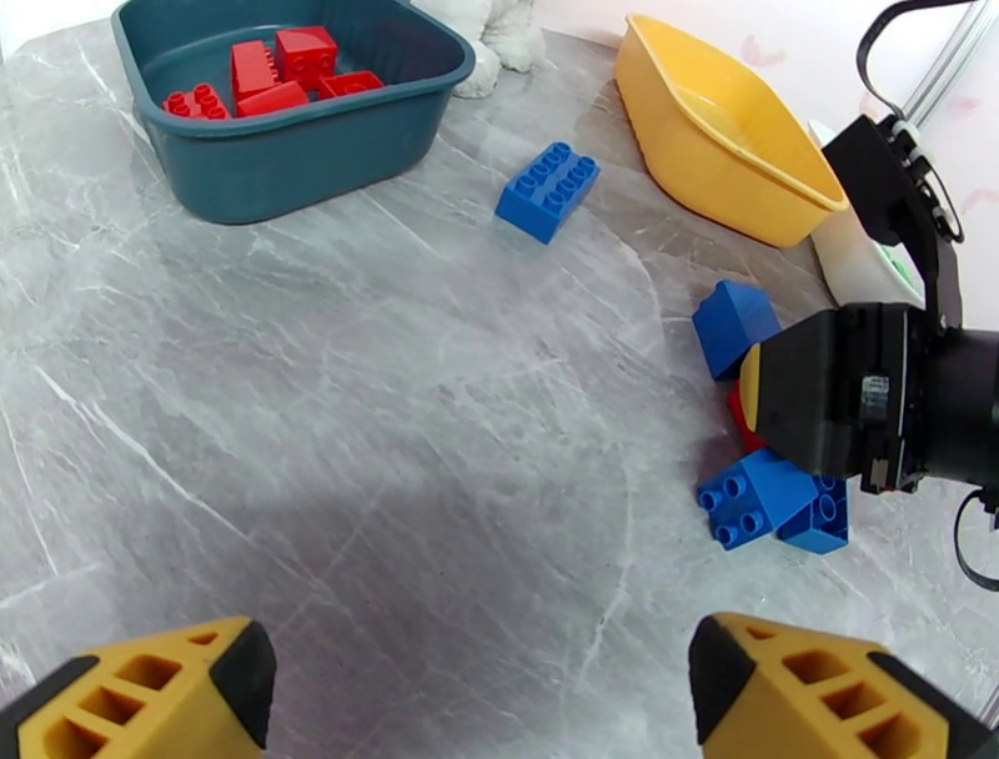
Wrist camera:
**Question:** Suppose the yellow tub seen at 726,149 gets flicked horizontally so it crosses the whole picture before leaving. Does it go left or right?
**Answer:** left

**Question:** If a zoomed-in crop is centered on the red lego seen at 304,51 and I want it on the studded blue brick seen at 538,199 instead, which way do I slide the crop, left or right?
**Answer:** right

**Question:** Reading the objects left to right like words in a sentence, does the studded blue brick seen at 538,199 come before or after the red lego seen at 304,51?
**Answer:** after

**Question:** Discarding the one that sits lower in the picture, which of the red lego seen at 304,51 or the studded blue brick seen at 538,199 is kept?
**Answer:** the red lego

